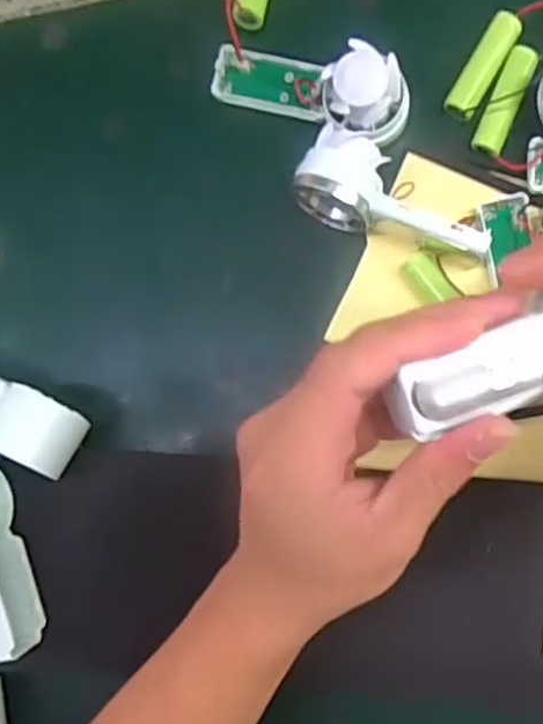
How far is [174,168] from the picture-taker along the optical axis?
0.365 metres

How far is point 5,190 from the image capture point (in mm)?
383

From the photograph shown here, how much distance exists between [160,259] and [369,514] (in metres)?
0.190

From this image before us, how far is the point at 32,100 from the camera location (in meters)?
0.384

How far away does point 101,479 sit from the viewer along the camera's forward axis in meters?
0.366

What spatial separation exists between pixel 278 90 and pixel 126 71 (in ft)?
0.254

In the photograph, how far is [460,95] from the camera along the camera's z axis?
0.328 m

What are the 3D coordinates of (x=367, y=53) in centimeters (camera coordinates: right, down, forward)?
(4.5, -13.6, 31.8)

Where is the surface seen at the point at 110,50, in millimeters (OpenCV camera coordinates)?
(-75, -152, 378)

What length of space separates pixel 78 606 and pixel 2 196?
20.9 cm

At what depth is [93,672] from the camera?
356 millimetres

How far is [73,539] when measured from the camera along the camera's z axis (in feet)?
1.185

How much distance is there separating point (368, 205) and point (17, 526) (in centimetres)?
22.9

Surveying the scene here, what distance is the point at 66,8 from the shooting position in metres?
0.391

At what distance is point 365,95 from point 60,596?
0.280 metres

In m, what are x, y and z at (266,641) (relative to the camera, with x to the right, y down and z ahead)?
(-0.001, 0.108, 0.262)

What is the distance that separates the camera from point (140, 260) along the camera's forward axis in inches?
14.52
